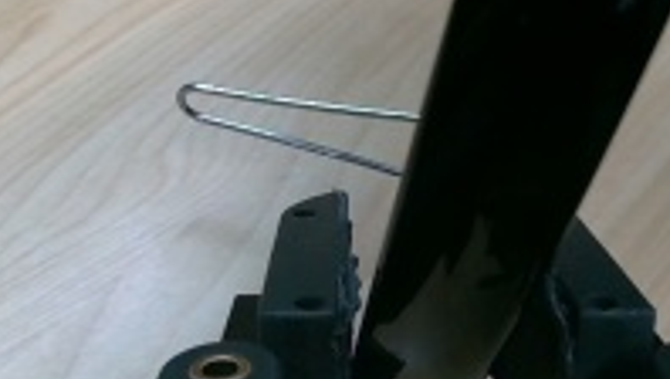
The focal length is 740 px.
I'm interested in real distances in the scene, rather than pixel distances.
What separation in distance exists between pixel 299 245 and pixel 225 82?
17.2cm

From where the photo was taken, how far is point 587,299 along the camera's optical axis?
77mm

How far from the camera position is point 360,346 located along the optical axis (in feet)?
0.287

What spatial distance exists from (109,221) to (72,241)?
0.040ft

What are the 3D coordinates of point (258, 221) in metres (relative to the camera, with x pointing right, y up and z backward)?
(-0.023, -0.010, -0.226)

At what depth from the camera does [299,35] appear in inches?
10.98

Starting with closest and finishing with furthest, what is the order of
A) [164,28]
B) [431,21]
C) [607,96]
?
[607,96], [164,28], [431,21]

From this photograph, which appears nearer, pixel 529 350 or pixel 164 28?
pixel 529 350

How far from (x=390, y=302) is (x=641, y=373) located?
1.12 inches

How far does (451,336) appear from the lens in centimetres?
8.4

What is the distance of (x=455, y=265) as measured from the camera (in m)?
0.079

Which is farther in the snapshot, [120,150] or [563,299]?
[120,150]

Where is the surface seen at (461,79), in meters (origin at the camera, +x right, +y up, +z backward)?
(0.012, 0.010, -0.068)

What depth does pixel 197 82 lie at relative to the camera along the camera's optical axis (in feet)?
0.843

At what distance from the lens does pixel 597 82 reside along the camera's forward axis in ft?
0.214

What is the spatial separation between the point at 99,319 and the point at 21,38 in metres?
0.111

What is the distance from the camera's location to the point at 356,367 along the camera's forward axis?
0.291 feet

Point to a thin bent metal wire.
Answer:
[299,123]
